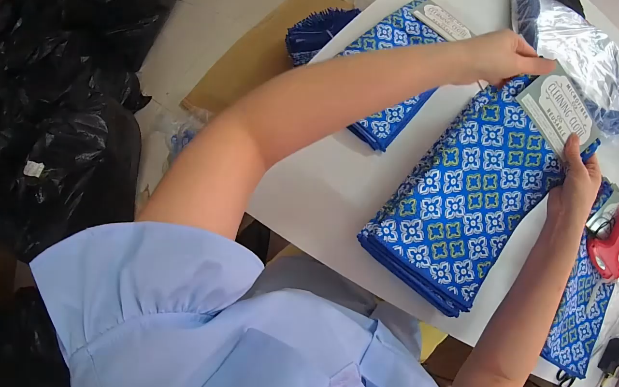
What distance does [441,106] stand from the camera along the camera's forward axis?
1.358 feet

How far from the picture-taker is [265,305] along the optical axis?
206 millimetres

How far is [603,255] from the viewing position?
281mm

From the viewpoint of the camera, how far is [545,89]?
233mm

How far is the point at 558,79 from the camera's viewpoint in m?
0.222

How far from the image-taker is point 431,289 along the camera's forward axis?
30.4 centimetres

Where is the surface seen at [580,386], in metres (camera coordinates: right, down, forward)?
(0.500, 0.387, 0.300)

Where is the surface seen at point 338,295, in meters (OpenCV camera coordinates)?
(0.042, 0.163, 0.456)

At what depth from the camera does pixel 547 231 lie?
0.255 metres

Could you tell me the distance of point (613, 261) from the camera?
27.1cm

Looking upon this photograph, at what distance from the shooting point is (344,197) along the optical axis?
0.406 metres

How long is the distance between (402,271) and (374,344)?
0.315 ft

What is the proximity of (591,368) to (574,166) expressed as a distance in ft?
1.525

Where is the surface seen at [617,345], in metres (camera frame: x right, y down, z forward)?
(0.575, 0.300, 0.278)
